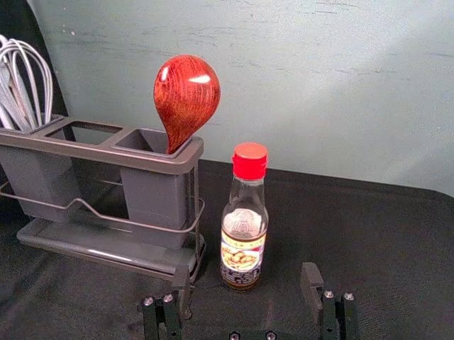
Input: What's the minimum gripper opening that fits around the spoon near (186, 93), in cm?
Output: I'd put it at 5.9 centimetres.
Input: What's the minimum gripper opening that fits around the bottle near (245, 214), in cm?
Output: I'd put it at 4.3 centimetres.
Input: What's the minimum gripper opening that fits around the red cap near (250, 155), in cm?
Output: I'd put it at 2.8 centimetres.
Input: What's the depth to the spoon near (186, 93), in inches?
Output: The spoon near (186, 93) sits about 9.4 inches away.
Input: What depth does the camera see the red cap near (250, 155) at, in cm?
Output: Maybe 23.3 centimetres.
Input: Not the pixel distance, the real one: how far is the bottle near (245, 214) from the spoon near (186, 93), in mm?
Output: About 118 millimetres, straight-line.
